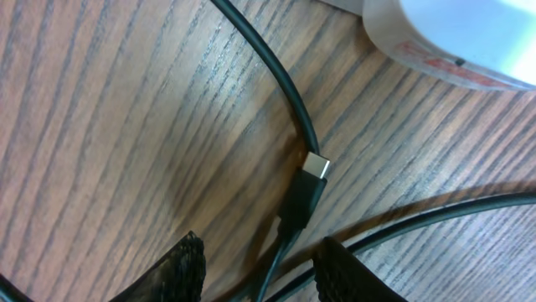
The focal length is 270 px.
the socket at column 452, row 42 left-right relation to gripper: Right.
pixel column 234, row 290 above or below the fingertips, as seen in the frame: Below.
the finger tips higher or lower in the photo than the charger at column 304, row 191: Lower.
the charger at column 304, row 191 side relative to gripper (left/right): Right.
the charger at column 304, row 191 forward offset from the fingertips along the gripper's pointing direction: 13 mm.
